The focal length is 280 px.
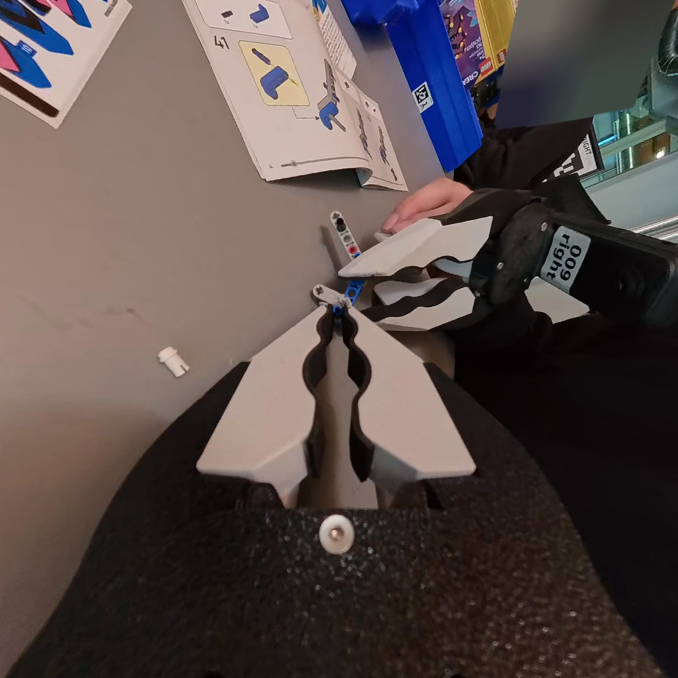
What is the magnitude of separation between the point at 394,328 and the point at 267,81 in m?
0.163

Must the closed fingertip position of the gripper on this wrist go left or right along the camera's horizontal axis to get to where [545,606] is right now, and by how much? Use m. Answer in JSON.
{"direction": "right", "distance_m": 0.030}

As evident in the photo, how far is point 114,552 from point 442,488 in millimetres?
64

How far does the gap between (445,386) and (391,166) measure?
1.062 feet

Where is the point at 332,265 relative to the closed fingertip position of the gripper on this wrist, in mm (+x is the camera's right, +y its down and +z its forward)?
(-4, -36, 40)

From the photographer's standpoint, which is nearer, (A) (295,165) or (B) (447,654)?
(B) (447,654)

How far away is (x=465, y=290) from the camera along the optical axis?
0.198m

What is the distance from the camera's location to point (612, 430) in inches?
8.58

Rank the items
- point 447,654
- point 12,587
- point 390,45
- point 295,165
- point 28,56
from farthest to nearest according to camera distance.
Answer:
point 390,45, point 295,165, point 28,56, point 12,587, point 447,654

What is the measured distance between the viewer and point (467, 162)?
86.0cm

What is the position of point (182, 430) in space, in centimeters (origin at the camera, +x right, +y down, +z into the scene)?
(-4.0, 2.3, 7.3)

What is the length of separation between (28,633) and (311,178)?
0.744 ft

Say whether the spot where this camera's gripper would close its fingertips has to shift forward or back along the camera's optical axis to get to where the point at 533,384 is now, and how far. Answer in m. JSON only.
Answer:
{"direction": "forward", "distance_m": 0.122}

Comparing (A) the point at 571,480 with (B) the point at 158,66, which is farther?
(A) the point at 571,480

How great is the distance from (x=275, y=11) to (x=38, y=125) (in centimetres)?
16.4

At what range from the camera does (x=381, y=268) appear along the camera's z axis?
0.160 meters

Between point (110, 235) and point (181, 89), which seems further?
point (181, 89)

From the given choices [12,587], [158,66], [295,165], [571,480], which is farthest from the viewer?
[571,480]

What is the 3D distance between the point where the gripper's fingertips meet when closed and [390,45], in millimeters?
564

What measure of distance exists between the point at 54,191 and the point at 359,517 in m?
0.123

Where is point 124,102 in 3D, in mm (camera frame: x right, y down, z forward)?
(-81, -90, 108)

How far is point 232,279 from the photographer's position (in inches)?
5.05

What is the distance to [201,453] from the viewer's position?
2.65 inches

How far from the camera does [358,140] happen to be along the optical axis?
21.0cm

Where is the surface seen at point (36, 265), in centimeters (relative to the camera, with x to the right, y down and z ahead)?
(-8.4, -2.0, 7.9)

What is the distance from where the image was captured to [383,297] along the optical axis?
21.3 cm
